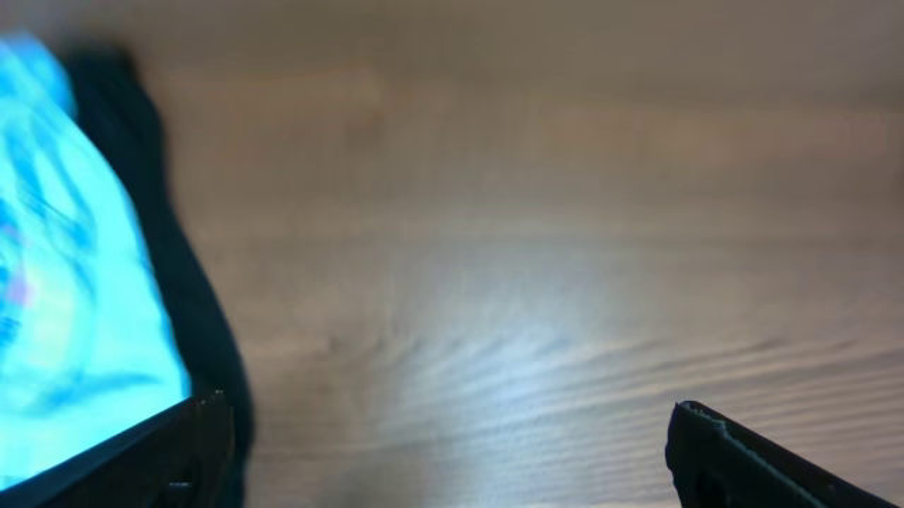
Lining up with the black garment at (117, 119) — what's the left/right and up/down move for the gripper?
Left 10.8 inches / up 0.3 inches
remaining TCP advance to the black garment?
Around 12.2 inches
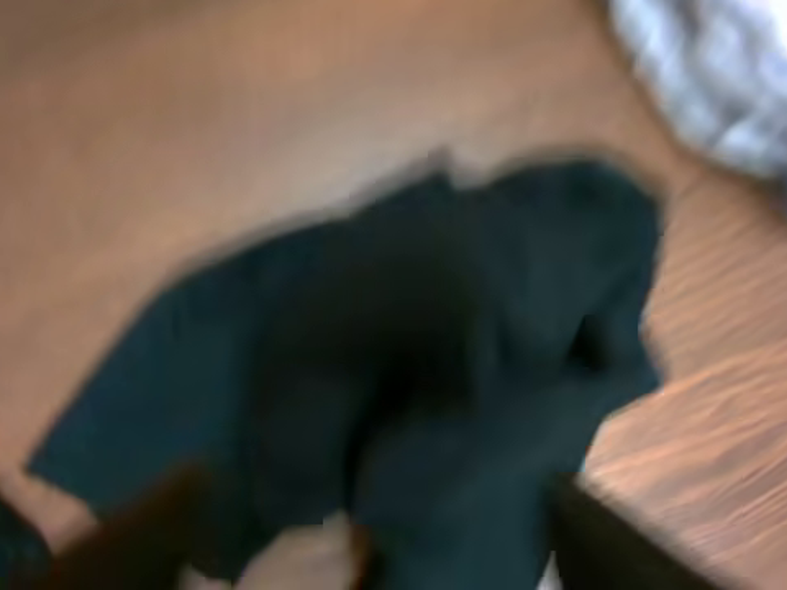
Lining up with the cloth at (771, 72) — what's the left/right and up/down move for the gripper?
Right 8.8 inches / up 2.1 inches
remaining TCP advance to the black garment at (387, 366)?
Around 8.5 inches
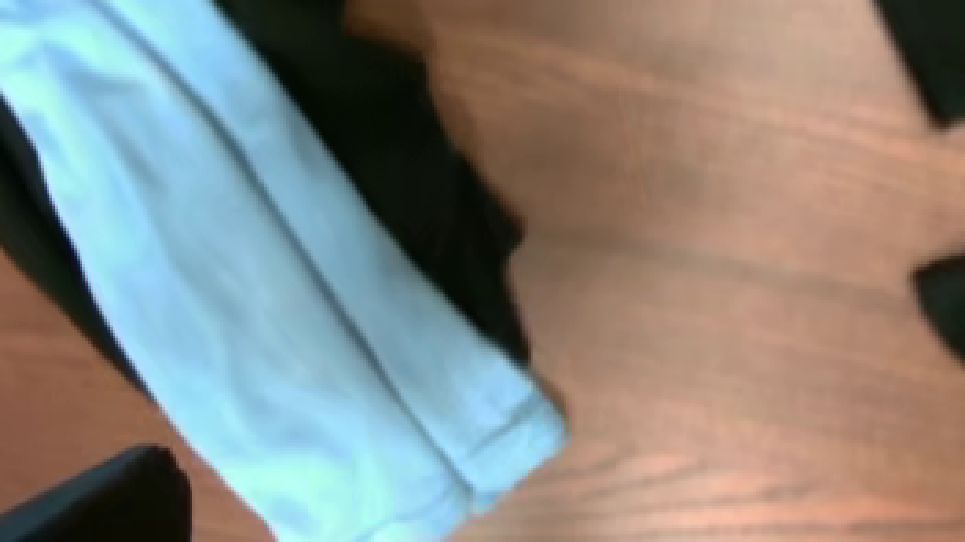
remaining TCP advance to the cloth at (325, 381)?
Around 8.1 inches
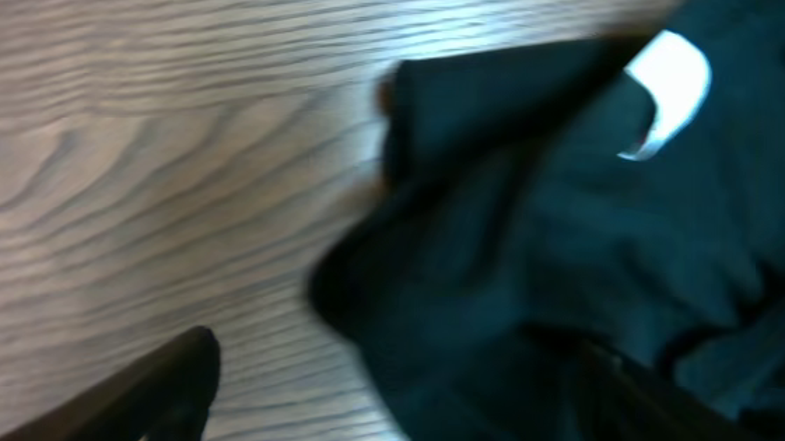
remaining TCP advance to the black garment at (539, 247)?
Around 3.3 inches
